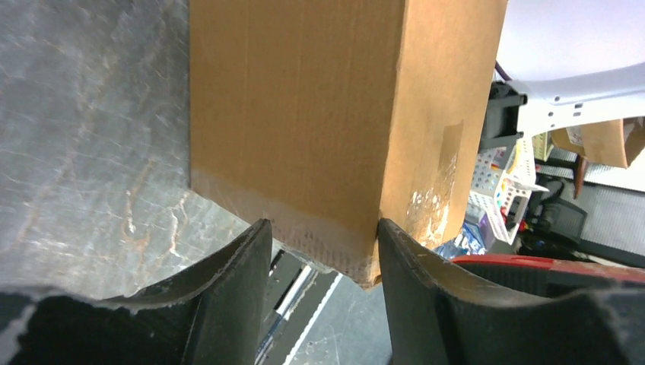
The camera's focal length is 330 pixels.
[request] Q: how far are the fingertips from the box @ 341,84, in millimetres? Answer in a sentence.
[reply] The separation between the fingertips and the box @ 341,84 measures 65 millimetres.
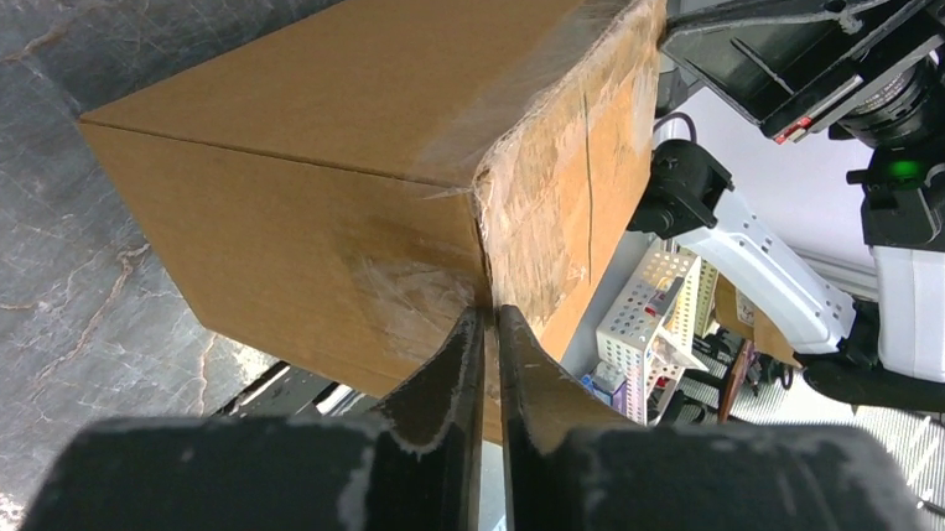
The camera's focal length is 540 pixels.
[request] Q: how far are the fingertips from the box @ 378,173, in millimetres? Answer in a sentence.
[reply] The separation between the fingertips and the box @ 378,173 measures 48 millimetres.
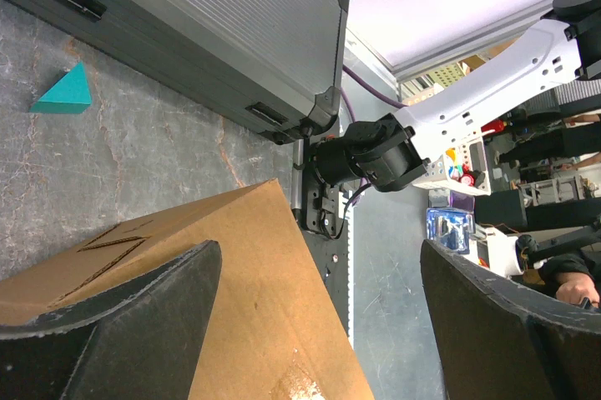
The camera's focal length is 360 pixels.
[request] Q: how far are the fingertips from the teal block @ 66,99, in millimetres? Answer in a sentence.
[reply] The separation between the fingertips and the teal block @ 66,99 measures 241 millimetres.
